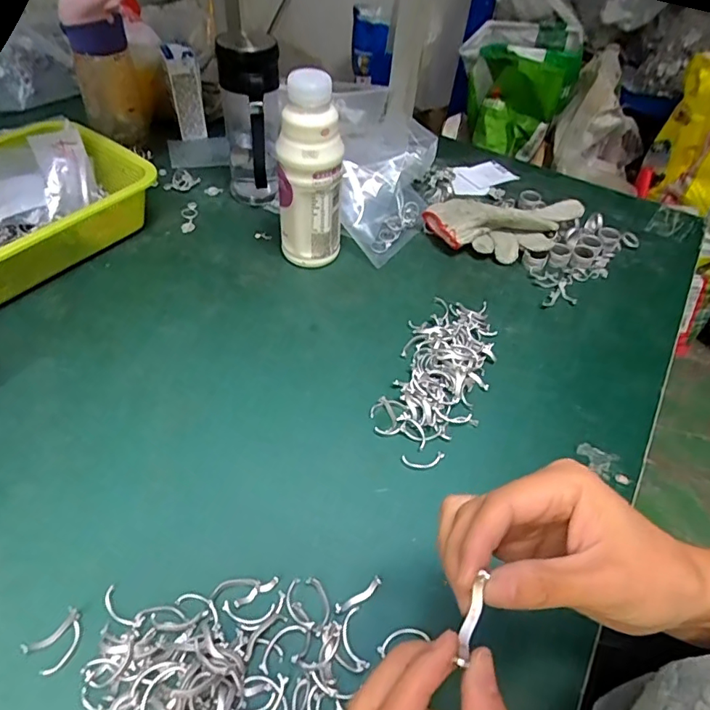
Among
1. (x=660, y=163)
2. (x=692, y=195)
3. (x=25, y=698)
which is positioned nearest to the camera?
(x=25, y=698)

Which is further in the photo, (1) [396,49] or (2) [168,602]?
(1) [396,49]

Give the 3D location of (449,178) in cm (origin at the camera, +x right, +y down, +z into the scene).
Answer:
(13.5, -25.2, 73.4)

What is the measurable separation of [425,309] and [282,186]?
0.20 m

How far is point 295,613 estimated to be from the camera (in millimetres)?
343

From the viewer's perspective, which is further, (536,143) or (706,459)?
(536,143)

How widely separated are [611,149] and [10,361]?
5.653ft

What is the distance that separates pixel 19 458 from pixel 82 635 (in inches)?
6.16

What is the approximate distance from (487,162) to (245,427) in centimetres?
57.2

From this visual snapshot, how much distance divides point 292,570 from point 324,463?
89 millimetres

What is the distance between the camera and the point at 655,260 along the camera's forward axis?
2.115ft

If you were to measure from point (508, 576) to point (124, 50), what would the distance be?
28.84 inches

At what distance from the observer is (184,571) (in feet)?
1.17

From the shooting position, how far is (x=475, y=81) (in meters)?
1.62

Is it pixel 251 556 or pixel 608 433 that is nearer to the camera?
pixel 251 556

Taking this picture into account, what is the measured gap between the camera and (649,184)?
1.51 metres

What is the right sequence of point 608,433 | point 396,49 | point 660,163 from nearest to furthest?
point 608,433, point 396,49, point 660,163

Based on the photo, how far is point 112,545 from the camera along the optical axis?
0.37 m

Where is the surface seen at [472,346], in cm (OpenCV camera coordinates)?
(11.7, -0.8, 50.6)

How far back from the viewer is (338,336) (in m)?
0.52

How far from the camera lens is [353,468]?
1.380 ft

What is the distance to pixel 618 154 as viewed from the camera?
1.68 m

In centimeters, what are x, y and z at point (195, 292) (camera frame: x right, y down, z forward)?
(-17.0, -6.6, 54.6)
